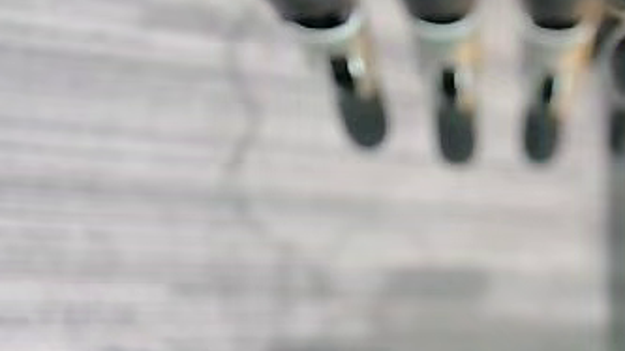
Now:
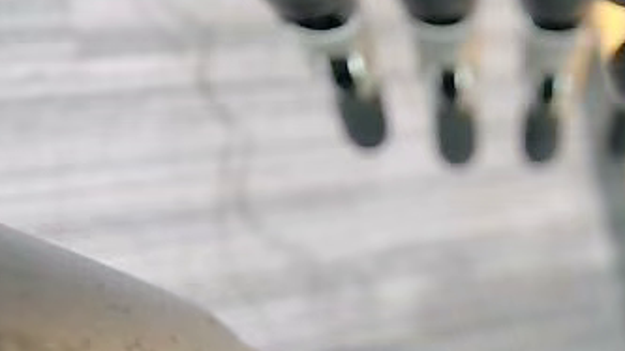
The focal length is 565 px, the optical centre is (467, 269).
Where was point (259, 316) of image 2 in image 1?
[267, 310]
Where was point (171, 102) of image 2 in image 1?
[224, 87]
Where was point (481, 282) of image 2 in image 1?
[480, 319]
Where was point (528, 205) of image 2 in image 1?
[539, 254]
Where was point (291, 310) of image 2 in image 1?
[298, 310]
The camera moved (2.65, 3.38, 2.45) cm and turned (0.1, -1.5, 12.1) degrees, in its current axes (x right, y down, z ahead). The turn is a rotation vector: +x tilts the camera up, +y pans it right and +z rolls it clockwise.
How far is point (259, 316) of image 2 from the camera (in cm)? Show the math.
In image 1: (267, 310)
Lens distortion: small
With the camera's turn undone = (267, 310) rotated by (-0.1, 1.5, -12.1) degrees = (296, 350)
Shift in x = 296 - 259 = 37 px
Pixels from centre = 296 - 467 = -171 px
Depth = (focal length * move right - pixels from centre * move ahead) / shift = (565 * 2.65 - (-171) * 2.45) / 37 = (1497.25 - (-418.95)) / 37 = 1916.2 / 37 = 51.8 cm
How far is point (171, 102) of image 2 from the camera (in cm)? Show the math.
In image 1: (224, 87)
Lens distortion: small
With the camera's turn undone = (224, 87) rotated by (-0.1, 1.5, -12.1) degrees = (209, 143)
Shift in y = 143 - 102 = 41 px
Pixels from centre = 143 - 269 = -126 px
Depth = (focal length * move down - pixels from centre * move ahead) / shift = (565 * 3.38 - (-126) * 2.45) / 41 = (1909.7 - (-308.7)) / 41 = 2218.4 / 41 = 54.1 cm
